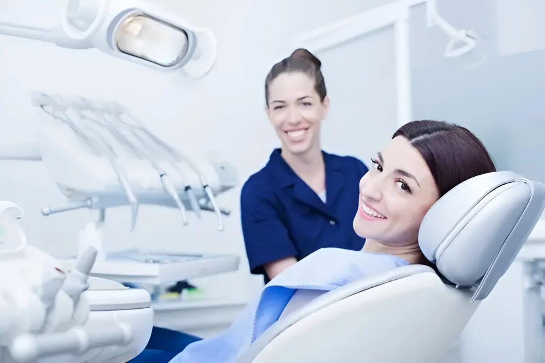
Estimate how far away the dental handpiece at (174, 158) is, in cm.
161.6
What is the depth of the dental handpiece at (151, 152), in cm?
157.1
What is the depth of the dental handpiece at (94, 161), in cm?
150.9
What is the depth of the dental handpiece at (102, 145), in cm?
156.2
